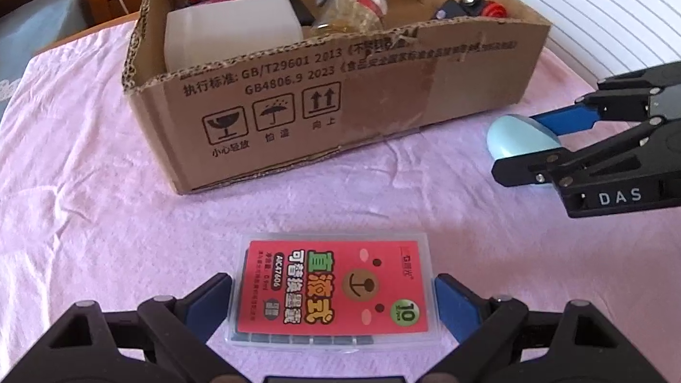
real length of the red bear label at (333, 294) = 3.0 inches
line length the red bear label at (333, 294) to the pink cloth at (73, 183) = 7.3 inches
